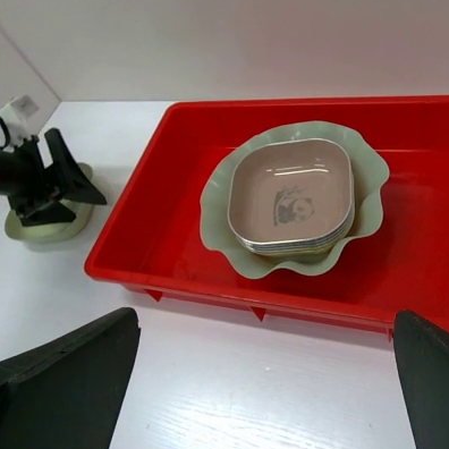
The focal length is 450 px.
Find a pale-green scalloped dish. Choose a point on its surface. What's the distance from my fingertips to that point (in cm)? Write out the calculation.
Where the fingertips would meet: pixel (263, 319), depth ≈ 14.9 cm
Pale-green scalloped dish: pixel (370, 169), depth ≈ 50.5 cm
Ahead = object depth - fingertip depth = 50.5 - 14.9 = 35.6 cm
Right of the fingertips ≈ 10.7 cm
Down from the fingertips ≈ -12.4 cm
Distance = sqrt(ahead^2 + right^2 + down^2) = sqrt(35.6^2 + 10.7^2 + (-12.4)^2) = 39.2 cm
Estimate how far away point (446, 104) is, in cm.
50.8
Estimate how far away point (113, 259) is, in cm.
55.6
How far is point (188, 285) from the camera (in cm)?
47.5
